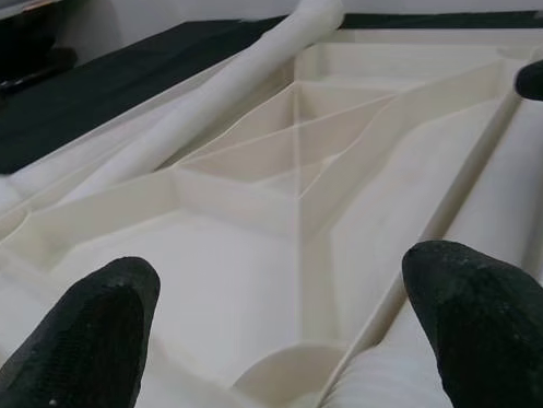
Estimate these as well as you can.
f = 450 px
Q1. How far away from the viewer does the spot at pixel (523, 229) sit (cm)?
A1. 22.3 centimeters

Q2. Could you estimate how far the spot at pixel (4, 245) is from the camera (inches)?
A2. 10.9 inches

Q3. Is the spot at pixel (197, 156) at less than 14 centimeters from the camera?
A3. no

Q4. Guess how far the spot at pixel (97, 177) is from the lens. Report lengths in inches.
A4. 13.2 inches

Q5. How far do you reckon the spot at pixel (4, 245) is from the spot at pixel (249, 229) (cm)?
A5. 15.9 centimeters

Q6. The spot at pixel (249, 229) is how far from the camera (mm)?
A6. 291 millimeters

